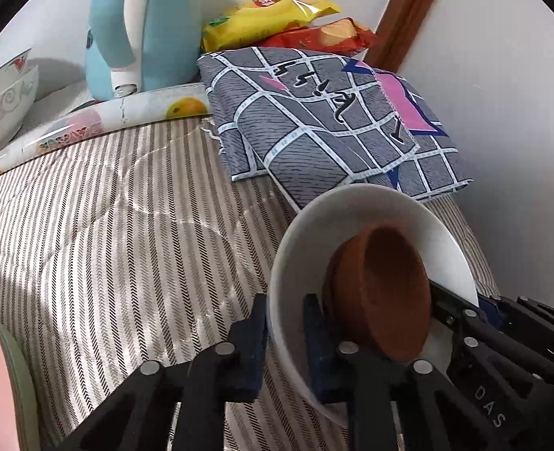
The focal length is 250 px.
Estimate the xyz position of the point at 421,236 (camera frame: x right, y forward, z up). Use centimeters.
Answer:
(8.8, 13.1, -0.6)

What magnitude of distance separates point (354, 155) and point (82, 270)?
0.646 feet

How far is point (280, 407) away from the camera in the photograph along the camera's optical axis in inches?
4.22

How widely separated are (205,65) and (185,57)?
70 mm

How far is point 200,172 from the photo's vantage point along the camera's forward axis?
0.181 metres

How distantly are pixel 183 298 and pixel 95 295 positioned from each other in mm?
60

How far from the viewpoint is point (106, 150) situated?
17.4cm

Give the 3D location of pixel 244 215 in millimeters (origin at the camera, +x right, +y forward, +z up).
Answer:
(-23, 169, 7)

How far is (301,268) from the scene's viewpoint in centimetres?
10.6

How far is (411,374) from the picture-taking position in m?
0.058

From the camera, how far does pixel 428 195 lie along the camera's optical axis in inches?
8.53

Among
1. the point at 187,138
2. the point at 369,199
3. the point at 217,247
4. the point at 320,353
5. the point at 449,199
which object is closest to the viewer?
the point at 320,353

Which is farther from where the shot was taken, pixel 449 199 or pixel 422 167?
pixel 449 199

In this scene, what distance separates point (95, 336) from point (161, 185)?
0.376 feet

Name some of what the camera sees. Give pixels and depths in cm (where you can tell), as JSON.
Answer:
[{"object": "rolled fruit-print sheet", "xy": [89, 125], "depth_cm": 16.1}, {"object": "light blue kettle", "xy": [141, 29]}, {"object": "white bowl", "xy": [372, 209], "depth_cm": 12.5}, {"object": "folded grey patterned cloth", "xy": [328, 121], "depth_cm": 18.6}, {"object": "brown clay bowl", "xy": [384, 281], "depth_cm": 11.2}]

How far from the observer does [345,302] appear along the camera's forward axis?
94 millimetres

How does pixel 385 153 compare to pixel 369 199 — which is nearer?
pixel 369 199

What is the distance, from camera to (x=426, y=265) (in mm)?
132
